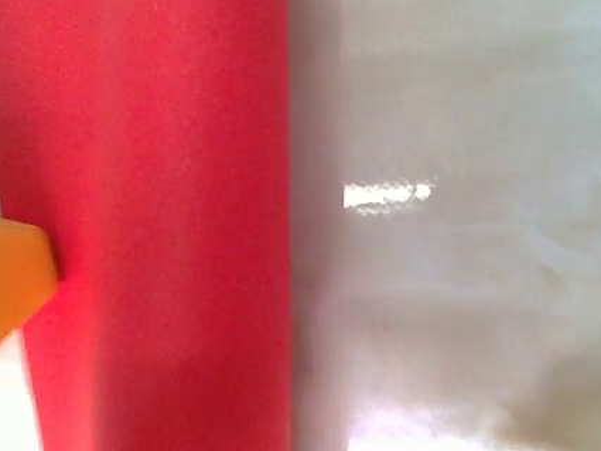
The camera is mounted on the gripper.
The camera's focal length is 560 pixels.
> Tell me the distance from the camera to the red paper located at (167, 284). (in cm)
Maybe 9.1 cm.
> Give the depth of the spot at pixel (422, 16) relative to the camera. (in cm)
Roughly 9.7 cm from the viewpoint.
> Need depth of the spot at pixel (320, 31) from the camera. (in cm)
It's roughly 10.3 cm from the lens.
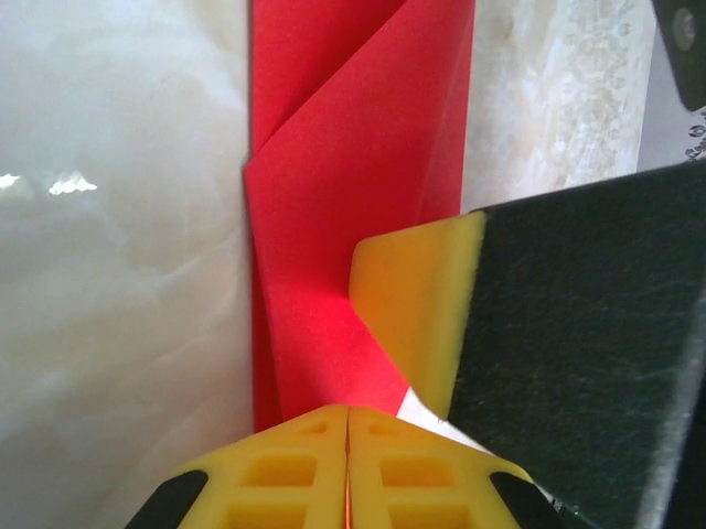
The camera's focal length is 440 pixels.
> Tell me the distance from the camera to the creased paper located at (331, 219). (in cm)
Maybe 10.5 cm.
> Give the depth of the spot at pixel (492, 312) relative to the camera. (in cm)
Roughly 6.3 cm from the viewpoint.
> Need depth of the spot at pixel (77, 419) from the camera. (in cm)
It's roughly 6.9 cm from the lens.
